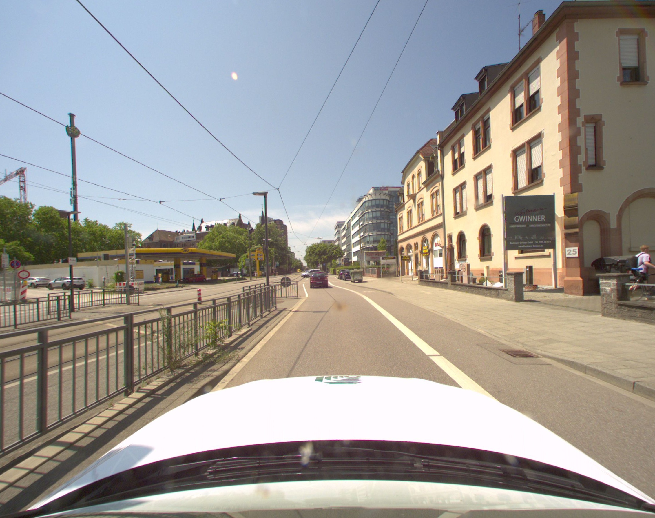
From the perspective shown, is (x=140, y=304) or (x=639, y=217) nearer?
(x=639, y=217)

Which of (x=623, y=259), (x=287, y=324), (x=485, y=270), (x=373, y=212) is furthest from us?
(x=373, y=212)

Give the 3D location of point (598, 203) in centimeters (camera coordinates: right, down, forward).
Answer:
(1101, -221, 1119)

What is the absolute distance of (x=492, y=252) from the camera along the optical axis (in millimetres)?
16679

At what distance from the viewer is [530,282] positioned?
11.8 metres

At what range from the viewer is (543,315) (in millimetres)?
7190

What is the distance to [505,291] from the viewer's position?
10633mm

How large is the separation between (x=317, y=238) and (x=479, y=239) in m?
42.0

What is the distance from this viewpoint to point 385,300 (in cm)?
1329

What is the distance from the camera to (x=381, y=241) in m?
70.9

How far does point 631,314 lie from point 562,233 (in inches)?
267

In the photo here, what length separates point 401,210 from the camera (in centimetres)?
3715

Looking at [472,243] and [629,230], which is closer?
[629,230]

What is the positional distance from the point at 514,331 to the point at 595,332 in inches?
54.9

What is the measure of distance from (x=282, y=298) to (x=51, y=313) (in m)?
10.5

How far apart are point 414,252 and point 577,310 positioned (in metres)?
24.7

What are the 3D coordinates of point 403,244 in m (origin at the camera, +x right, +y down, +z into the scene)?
(9.96, -1.85, 36.24)

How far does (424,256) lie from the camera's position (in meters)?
29.1

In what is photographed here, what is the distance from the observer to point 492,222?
16.7m

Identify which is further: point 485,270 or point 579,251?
point 485,270

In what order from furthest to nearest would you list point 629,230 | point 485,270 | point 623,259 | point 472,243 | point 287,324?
point 472,243, point 485,270, point 629,230, point 623,259, point 287,324

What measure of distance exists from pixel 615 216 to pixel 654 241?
6.82 feet

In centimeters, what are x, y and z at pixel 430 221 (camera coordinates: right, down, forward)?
(982, -352, 2657)
